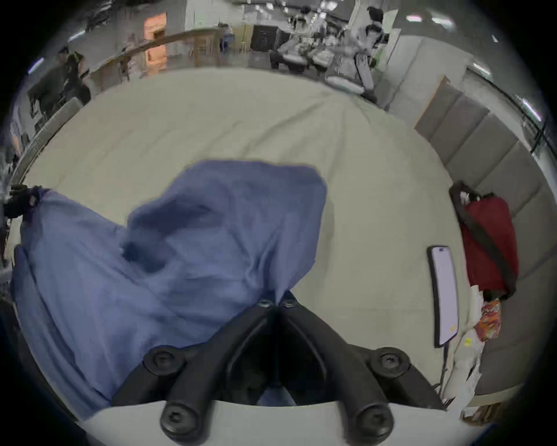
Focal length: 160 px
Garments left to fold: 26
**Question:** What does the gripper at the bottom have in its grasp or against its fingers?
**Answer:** The gripper's fingertips are at the edge of the blue fabric and appear to be pinching it.

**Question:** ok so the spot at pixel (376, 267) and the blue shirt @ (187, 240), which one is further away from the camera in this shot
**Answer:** The spot at pixel (376, 267).

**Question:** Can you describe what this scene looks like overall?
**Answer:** A wrist or gripper camera looks down at a wide, pale surface with a crumpled piece of blue fabric spread over part of it. A phone-like device, a red bag and some small wrapped items are off to the right, beside a grey padded panel. The background is a large indoor room with ceiling lights and some equipment.

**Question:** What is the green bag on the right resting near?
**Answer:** The bag on the right is red, not green, and it is near the grey padded panel.

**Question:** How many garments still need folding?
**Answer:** 26 garments

